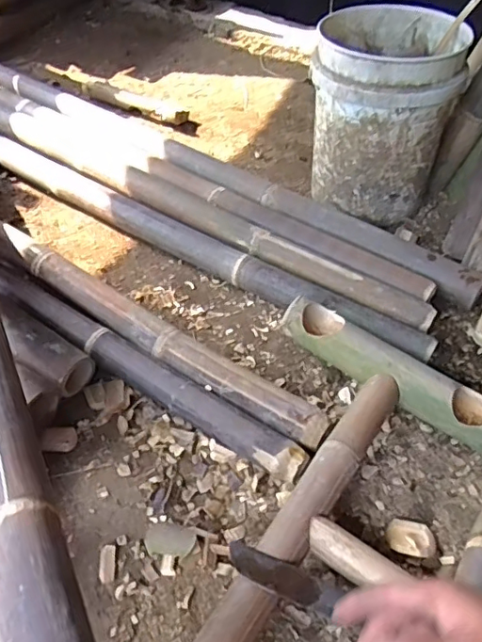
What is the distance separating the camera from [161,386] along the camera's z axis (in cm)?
85.3

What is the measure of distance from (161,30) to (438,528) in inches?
67.51

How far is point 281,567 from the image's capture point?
25.81 inches

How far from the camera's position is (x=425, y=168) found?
115.6cm

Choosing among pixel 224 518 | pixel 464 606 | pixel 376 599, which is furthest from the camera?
pixel 224 518

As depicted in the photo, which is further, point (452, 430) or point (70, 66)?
point (70, 66)

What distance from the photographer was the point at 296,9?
1953 millimetres

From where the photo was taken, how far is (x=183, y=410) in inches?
33.22

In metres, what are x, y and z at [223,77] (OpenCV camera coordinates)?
(-0.052, -0.726, 1.672)

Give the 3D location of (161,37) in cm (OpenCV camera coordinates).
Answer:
(-25.7, -91.6, 181.0)

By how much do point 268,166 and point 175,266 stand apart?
0.44 m

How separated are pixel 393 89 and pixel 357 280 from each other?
0.35 meters

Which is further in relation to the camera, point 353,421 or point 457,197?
point 457,197

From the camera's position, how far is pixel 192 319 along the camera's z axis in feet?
3.38

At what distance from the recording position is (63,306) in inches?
37.60

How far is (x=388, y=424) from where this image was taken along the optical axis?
35.81 inches

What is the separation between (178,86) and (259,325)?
96.8 centimetres

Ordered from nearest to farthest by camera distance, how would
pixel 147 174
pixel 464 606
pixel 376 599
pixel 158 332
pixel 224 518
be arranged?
pixel 464 606, pixel 376 599, pixel 224 518, pixel 158 332, pixel 147 174

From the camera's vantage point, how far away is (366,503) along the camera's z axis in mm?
804

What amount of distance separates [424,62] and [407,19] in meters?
0.22

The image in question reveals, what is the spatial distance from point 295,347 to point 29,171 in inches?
29.68

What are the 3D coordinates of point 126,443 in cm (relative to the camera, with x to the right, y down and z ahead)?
(-17.4, 18.7, 84.1)

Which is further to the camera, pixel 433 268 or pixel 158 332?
pixel 433 268
